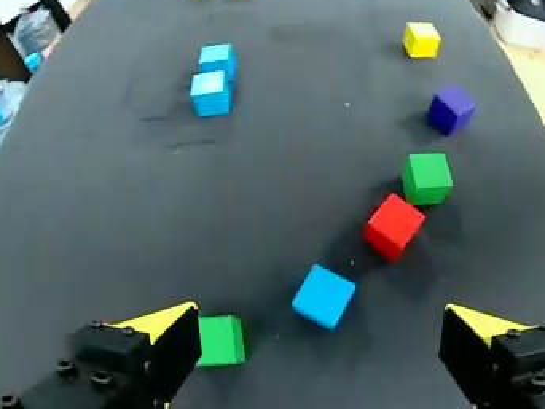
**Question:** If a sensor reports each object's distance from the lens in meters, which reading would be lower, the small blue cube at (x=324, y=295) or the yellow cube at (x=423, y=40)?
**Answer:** the small blue cube

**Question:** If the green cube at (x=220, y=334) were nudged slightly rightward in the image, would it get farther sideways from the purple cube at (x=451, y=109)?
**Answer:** no

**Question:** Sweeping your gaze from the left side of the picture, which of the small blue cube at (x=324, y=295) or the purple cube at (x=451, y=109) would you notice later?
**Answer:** the purple cube

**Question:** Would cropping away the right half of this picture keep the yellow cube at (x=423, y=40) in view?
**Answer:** no

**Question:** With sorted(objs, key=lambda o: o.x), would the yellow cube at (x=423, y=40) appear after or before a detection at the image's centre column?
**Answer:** after

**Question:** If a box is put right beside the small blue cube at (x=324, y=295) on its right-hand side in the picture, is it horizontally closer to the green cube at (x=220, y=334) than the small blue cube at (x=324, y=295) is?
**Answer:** no

